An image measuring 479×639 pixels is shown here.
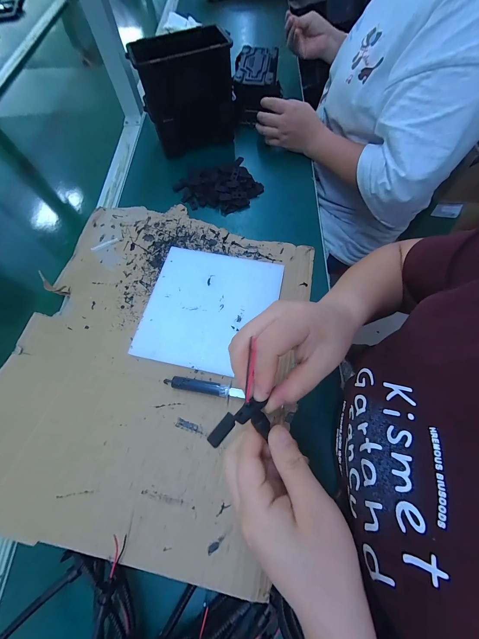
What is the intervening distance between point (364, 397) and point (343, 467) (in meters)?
0.09

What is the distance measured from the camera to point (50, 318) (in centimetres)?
38.4

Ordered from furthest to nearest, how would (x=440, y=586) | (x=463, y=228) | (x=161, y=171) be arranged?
(x=463, y=228), (x=161, y=171), (x=440, y=586)

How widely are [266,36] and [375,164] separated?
0.94 metres

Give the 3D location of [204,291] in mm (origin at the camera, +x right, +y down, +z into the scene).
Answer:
(-56, -45, 393)

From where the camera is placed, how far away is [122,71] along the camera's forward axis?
54.1 cm

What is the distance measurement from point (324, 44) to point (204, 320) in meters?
0.72

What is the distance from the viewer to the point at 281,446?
0.17 m

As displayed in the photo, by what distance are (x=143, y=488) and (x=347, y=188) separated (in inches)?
25.92

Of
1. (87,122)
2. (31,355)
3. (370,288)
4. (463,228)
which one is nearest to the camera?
(370,288)

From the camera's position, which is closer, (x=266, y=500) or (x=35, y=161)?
(x=266, y=500)

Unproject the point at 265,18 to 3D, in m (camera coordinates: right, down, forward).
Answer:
(0.094, -1.075, 0.868)

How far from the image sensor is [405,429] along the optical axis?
190 millimetres

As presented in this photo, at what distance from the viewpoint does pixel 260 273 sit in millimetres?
404

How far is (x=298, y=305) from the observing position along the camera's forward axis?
7.50 inches

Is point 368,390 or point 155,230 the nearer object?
point 368,390

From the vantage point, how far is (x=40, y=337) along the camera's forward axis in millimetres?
372

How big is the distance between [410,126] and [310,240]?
0.684 feet

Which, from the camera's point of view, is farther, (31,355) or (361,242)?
(361,242)

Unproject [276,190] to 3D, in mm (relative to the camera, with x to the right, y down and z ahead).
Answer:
(77, -268, 504)

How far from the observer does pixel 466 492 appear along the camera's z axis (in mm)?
156

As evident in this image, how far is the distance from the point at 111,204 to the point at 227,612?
626mm

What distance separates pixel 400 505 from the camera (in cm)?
17.5
